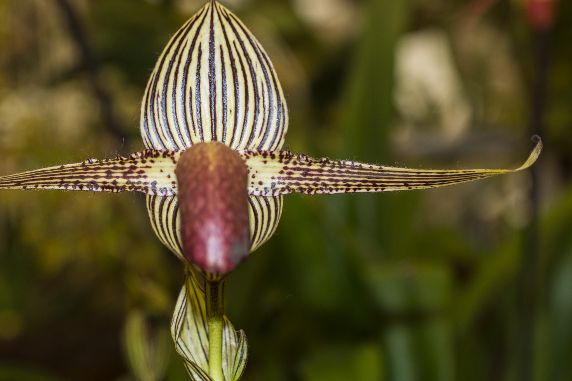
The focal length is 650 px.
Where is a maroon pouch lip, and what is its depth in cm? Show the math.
Position in the image: (214, 208)
Edge pixels: (208, 143), (219, 274)
Apparent span = √((219 - 208)² + (274 - 143)²) = 131 px
Real span ≈ 4.4 cm
Depth = focal length × real span / apparent span = 650 × 4.4 / 131 = 21.8 cm
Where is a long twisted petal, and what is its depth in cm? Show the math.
Position in the image: (350, 175)
Edge pixels: (249, 178), (539, 154)
Apparent span = √((539 - 249)² + (178 - 154)²) = 291 px
Real span ≈ 11.4 cm
Depth = focal length × real span / apparent span = 650 × 11.4 / 291 = 25.5 cm
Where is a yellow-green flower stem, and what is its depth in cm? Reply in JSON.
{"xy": [215, 328], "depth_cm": 24.1}
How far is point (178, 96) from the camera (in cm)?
26.3
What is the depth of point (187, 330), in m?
0.267
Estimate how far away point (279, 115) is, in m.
0.265
